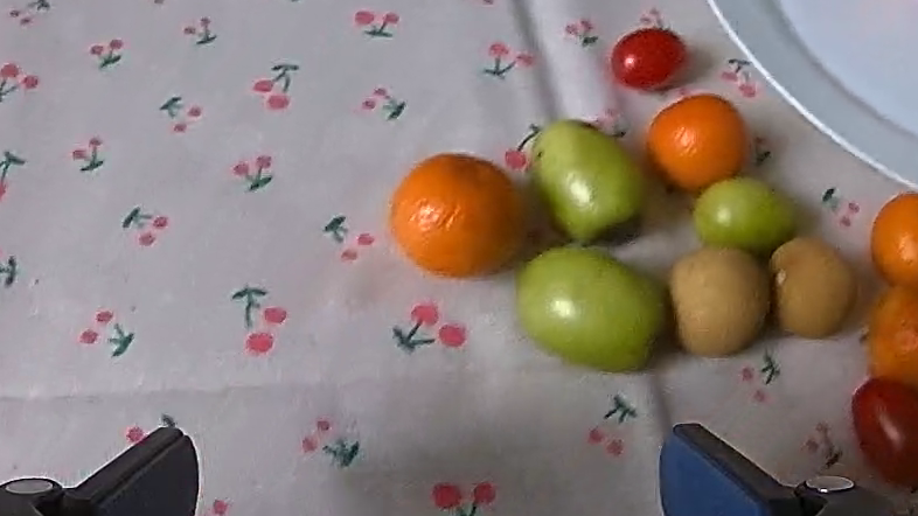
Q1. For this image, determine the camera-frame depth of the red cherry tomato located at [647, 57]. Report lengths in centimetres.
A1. 26.0 cm

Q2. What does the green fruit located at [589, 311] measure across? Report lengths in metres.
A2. 0.036 m

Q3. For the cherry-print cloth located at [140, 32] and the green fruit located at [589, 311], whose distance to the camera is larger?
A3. The cherry-print cloth

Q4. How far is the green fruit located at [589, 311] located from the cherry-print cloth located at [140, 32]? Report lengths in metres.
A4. 0.165 m

